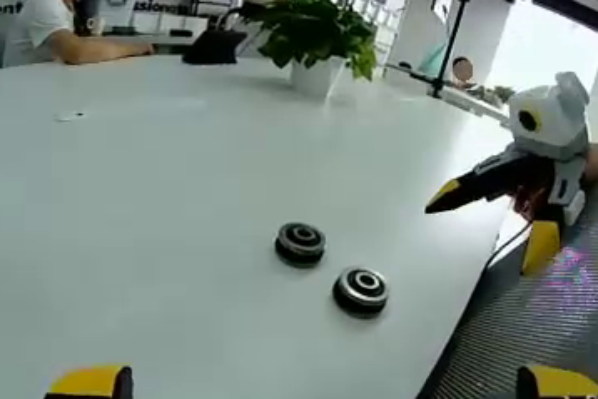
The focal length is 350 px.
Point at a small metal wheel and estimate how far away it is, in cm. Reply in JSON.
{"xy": [358, 289], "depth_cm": 26.6}
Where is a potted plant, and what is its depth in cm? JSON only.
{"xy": [318, 37], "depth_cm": 84.6}
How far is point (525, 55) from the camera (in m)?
4.653
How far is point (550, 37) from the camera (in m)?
4.360
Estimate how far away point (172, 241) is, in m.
0.272
